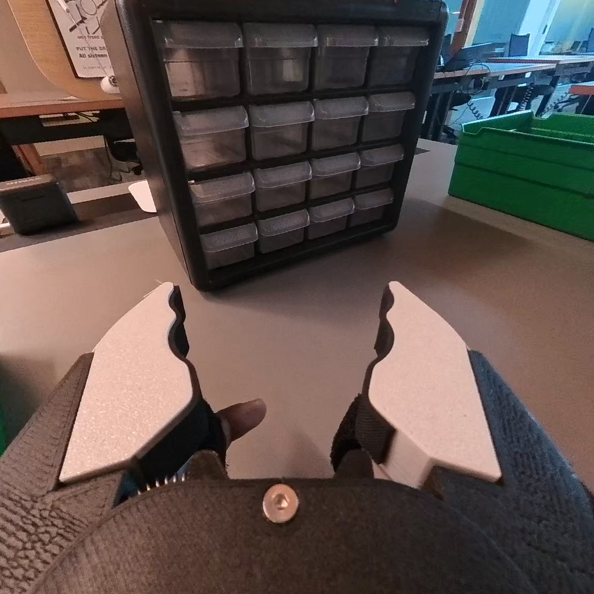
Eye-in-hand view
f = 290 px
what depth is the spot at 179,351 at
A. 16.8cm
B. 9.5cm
B.
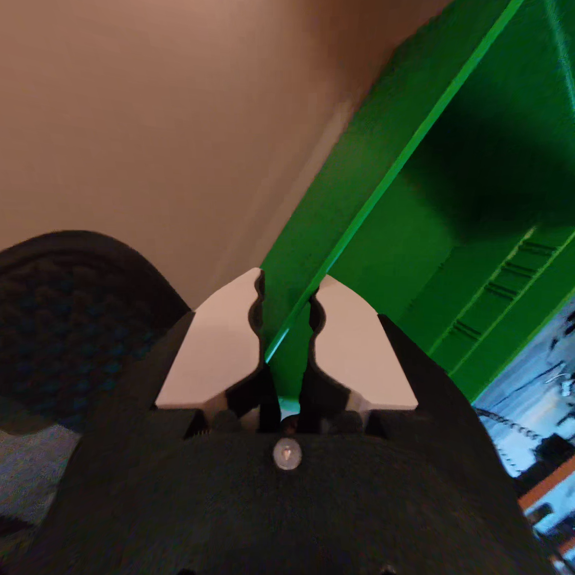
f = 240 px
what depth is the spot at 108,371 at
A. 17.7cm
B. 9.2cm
A.
